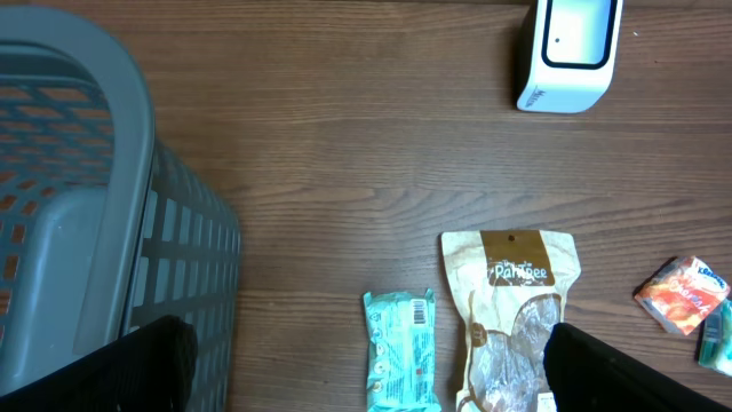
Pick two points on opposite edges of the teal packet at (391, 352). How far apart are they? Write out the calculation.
Real size ≈ 6.7 cm
Edges: (369, 354), (433, 350)
Size in the image = √((433 - 369)² + (354 - 350)²) = 64 px
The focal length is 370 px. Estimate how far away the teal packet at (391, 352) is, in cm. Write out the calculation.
Depth = focal length · real size / size in the image = 370 · 6.7 / 64 = 38.7 cm
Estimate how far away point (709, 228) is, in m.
0.429
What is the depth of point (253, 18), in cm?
48.4
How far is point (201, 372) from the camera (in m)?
0.293
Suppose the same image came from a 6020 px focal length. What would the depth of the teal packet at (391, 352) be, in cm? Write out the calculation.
Depth = focal length · real size / size in the image = 6020 · 6.7 / 64 = 630.2 cm
